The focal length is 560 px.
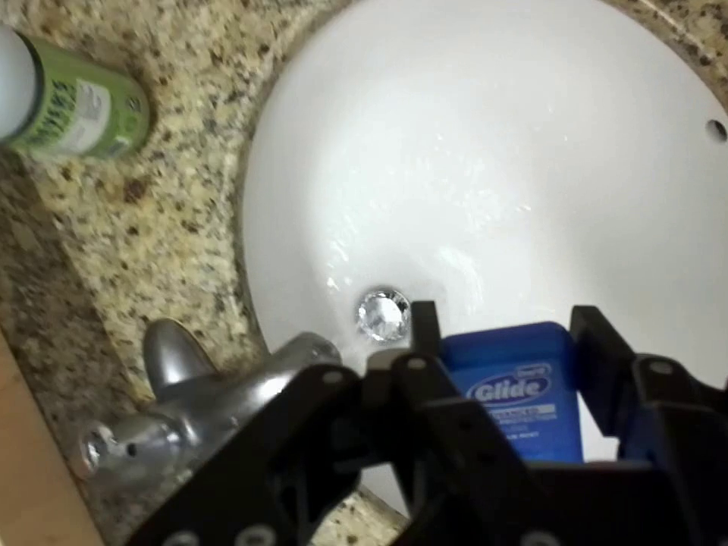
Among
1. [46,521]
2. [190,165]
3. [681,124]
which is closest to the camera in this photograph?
[681,124]

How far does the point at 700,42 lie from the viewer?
0.31 m

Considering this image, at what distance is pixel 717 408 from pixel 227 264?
36.0 centimetres

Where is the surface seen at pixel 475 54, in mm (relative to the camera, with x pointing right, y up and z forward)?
(72, 141, 355)

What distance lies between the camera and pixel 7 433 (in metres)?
0.37

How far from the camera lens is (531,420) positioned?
149mm

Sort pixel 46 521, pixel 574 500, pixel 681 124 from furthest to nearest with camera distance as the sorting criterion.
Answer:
pixel 46 521
pixel 681 124
pixel 574 500

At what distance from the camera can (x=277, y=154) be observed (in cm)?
40.9

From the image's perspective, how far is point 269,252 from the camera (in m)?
0.42

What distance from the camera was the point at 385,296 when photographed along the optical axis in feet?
1.31

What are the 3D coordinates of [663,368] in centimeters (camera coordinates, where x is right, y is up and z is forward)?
(6.8, -2.2, 12.0)

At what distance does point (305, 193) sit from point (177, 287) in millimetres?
127

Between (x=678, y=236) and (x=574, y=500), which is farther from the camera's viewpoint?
(x=678, y=236)

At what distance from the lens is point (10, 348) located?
15.47 inches

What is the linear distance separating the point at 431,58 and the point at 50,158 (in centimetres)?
31.3

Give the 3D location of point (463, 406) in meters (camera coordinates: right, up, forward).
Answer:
(0.018, -0.025, 0.101)

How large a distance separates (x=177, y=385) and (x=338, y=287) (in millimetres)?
137

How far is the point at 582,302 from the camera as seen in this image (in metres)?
0.35

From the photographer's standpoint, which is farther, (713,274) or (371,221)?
(371,221)

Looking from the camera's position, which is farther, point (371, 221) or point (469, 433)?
point (371, 221)

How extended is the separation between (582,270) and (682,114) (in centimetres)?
11.0

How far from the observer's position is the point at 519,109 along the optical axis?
35.0 cm

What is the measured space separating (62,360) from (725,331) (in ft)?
1.49
